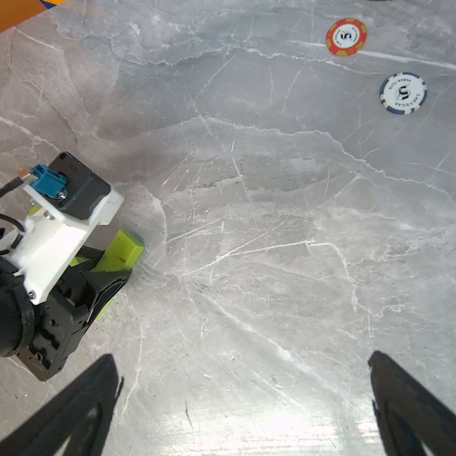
Input: Please find the distance between the blue chip @ (403, 94) and the gripper's fingertips. In m, please. Roughly is fine.
Output: 0.27 m
Input: Determine the displacement, expressed in the gripper frame, that brings the fingertips to the red chip @ (347, 38). In m, please. Roughly is fine.
Output: right by 0.11 m, then up by 0.13 m, then forward by 0.26 m
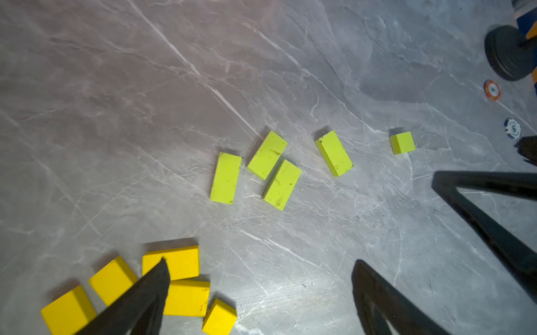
Input: Please find the distance between the small cube and the gripper's fingertips. In m, please. Roughly is fine.
Output: 0.32 m
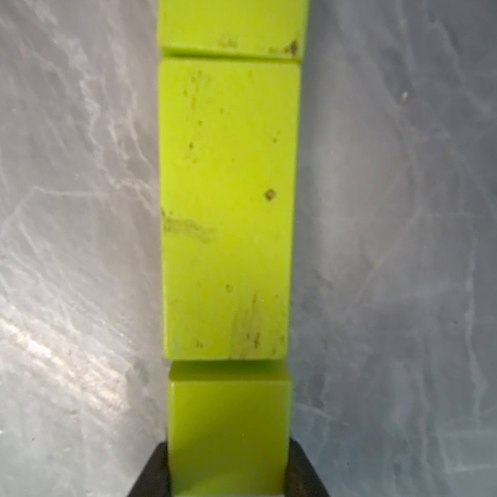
Input: Please find the distance between the small green cube and the gripper's fingertips. In m, please. Roughly is fine.
Output: 0.02 m
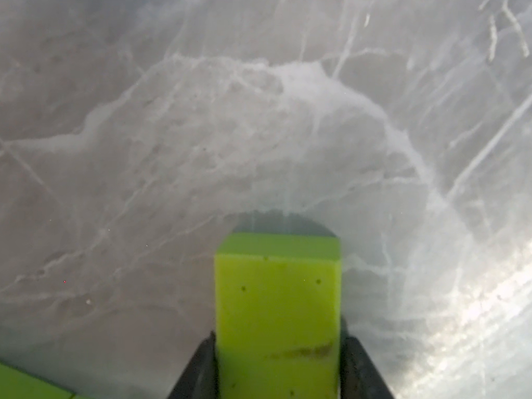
Input: Please find the distance between the lime-green brick @ (276, 285) and the gripper's fingertips. In m, please. Roughly is fine.
Output: 0.03 m
